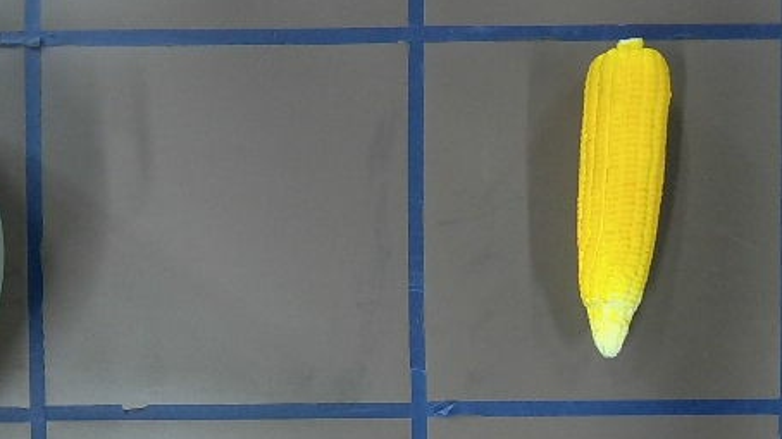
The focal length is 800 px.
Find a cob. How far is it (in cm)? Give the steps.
Position in the image: (622, 166)
Edges: (607, 357), (630, 39)
Size in the image = √((630 - 607)² + (357 - 39)²) = 319 px
Physical size ≈ 18.8 cm
Distance = focal length · physical size / size in the image = 800 · 18.8 / 319 = 47.1 cm
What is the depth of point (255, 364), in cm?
51.4
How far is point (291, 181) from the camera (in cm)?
50.8
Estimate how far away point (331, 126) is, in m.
0.51
